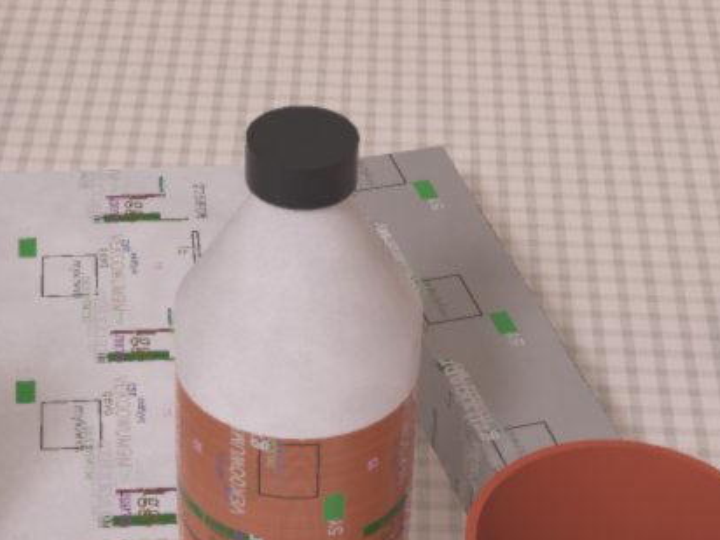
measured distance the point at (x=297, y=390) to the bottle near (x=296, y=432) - 1.5 centimeters
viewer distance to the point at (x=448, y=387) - 75.4 centimeters
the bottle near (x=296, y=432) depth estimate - 61.8 centimeters
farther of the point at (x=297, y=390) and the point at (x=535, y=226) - the point at (x=535, y=226)
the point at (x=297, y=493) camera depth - 63.1 centimeters
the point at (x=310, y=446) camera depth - 62.1 centimeters
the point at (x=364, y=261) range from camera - 61.3 centimeters
